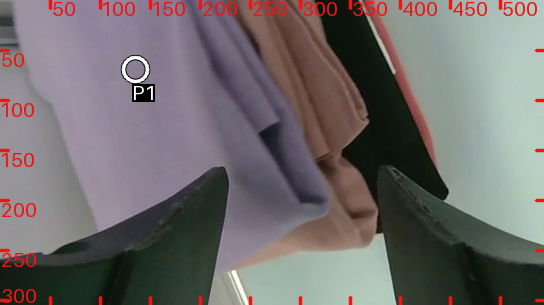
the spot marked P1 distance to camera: 19.3 cm
